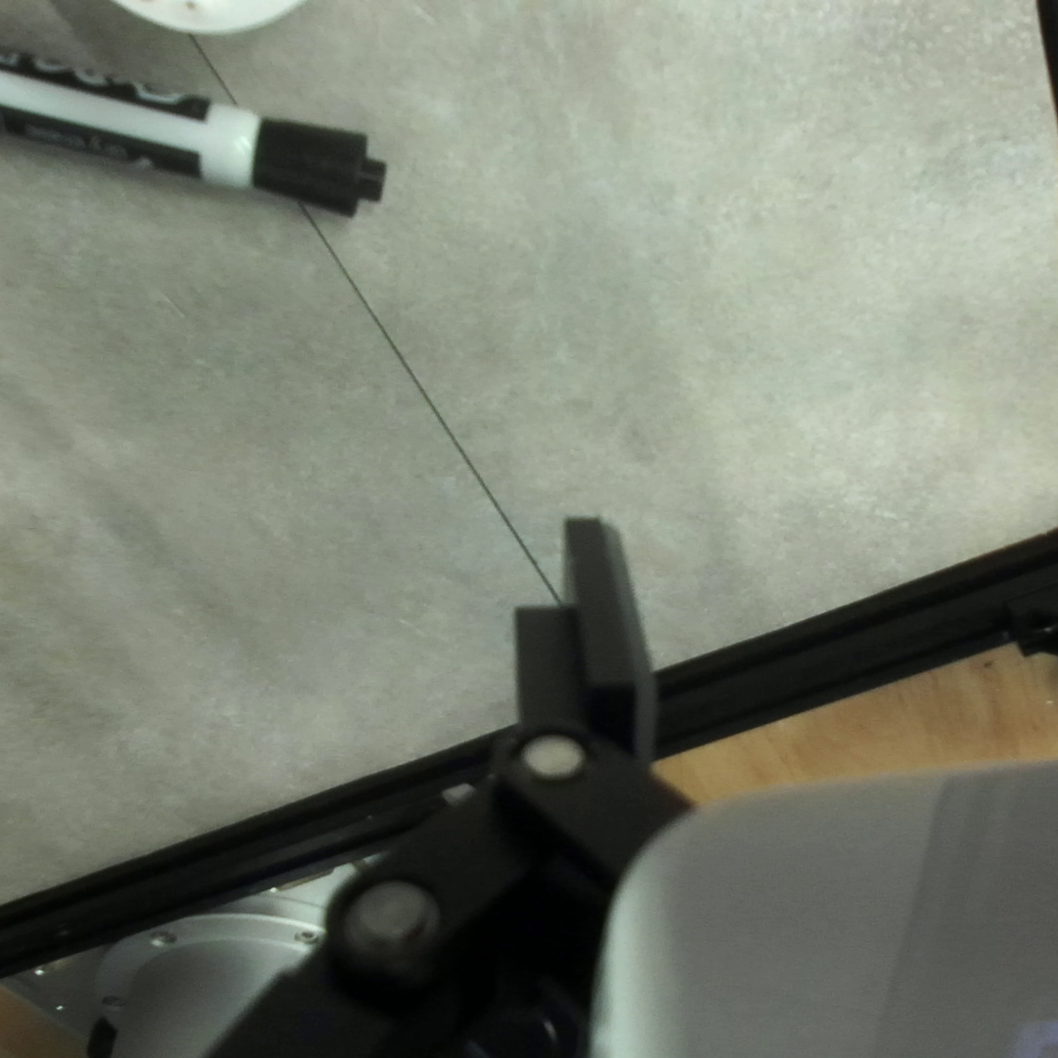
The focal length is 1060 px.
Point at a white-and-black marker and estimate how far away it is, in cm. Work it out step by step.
Pixel: (71, 110)
Edge pixels: (71, 149), (89, 75)
Apparent size = √((89 - 71)² + (149 - 75)²) = 76 px
True size ≈ 1.5 cm
Depth = focal length × true size / apparent size = 1060 × 1.5 / 76 = 20.9 cm
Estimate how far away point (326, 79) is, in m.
0.22
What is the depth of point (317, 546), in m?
0.29
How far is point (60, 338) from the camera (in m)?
0.25
